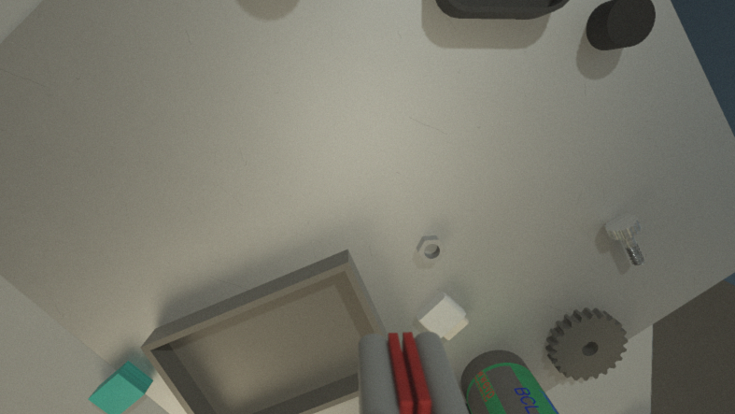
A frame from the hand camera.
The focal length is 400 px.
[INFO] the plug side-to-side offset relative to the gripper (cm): right: 5.7
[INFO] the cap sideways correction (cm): right: 14.2
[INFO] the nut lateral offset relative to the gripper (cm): right: 5.1
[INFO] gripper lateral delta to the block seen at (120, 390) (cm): left: 16.7
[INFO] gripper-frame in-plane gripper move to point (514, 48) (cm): right: 9.2 and up: 7.1
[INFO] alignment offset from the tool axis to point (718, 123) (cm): right: 23.2 and up: 2.6
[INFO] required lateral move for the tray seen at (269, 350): left
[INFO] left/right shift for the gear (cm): right: 15.8
